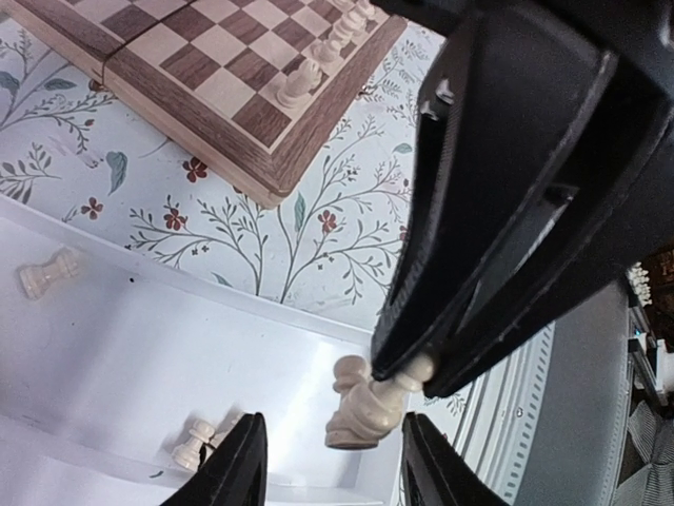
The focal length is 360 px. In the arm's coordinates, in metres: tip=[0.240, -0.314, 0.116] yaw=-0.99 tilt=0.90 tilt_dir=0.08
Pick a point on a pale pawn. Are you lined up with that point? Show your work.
Pale pawn: pixel (38, 278)
Going straight down, the gripper lands at: (335, 429)
Gap right in the image ~ -0.112 m
Gap up in the image ~ 0.048 m
Image right, in the arm's axes = (cos(yaw), sin(yaw)) = (cos(-0.99), sin(-0.99)) = (0.549, -0.836)
Image up, in the arm's axes = (-sin(yaw), cos(yaw)) = (0.836, 0.549)
Move = gap right * image right + gap up * image up = -0.112 * (0.549, -0.836) + 0.048 * (0.836, 0.549) = (-0.021, 0.120) m
Target = tip + move = (0.240, -0.314) + (-0.021, 0.120) = (0.219, -0.194) m
Distance to move = sqrt((-0.021)**2 + 0.120**2) = 0.122 m
Lined up (within 0.02 m)? 0.122 >= 0.02, so no
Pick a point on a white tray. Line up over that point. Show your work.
White tray: pixel (137, 347)
Going straight down, the gripper lands at: (335, 429)
Gap right in the image ~ -0.055 m
Gap up in the image ~ 0.022 m
Image right, in the arm's axes = (cos(yaw), sin(yaw)) = (cos(-0.99), sin(-0.99)) = (0.549, -0.836)
Image up, in the arm's axes = (-sin(yaw), cos(yaw)) = (0.836, 0.549)
Move = gap right * image right + gap up * image up = -0.055 * (0.549, -0.836) + 0.022 * (0.836, 0.549) = (-0.012, 0.058) m
Target = tip + move = (0.240, -0.314) + (-0.012, 0.058) = (0.228, -0.256) m
Distance to move = sqrt((-0.012)**2 + 0.058**2) = 0.059 m
Lined up before the move (within 0.02 m)? 0.059 >= 0.02, so no
